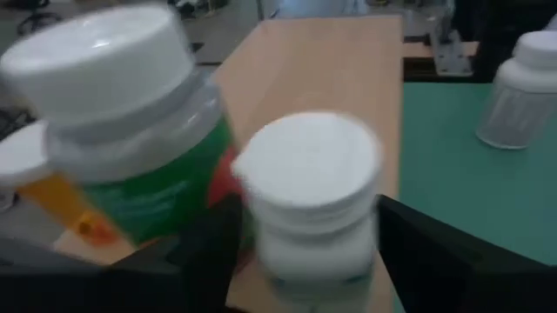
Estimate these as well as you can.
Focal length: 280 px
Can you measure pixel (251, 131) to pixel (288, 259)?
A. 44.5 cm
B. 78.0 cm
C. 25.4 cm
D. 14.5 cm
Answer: D
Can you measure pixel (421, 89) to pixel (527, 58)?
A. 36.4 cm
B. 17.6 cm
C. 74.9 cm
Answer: B
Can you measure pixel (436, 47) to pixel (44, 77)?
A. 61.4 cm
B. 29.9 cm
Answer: A
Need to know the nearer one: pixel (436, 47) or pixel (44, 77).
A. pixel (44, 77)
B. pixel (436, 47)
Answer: A
